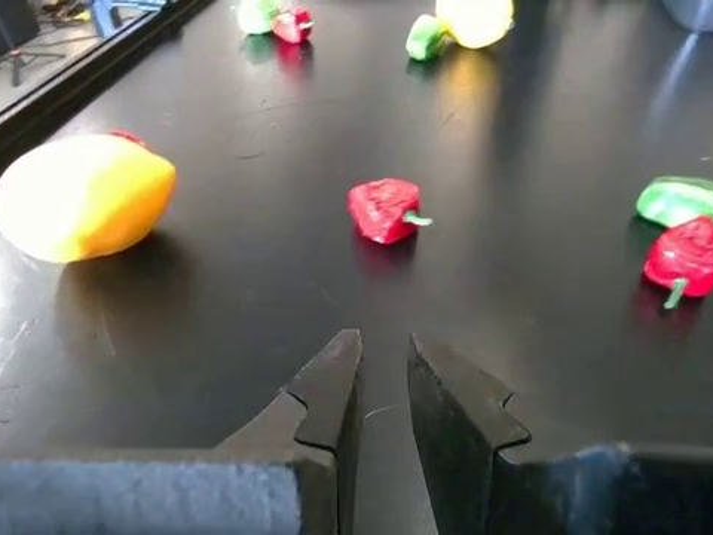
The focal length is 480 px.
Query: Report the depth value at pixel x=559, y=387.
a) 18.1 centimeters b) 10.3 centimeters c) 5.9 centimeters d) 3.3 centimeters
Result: a) 18.1 centimeters
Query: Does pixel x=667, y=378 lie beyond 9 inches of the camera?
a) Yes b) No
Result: b) No
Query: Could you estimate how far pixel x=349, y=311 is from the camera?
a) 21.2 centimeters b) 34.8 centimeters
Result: a) 21.2 centimeters
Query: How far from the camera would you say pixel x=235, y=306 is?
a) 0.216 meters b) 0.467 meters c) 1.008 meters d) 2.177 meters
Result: a) 0.216 meters
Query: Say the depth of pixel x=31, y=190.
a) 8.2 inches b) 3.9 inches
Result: a) 8.2 inches
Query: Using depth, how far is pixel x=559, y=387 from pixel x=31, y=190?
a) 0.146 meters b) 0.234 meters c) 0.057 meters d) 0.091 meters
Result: b) 0.234 meters
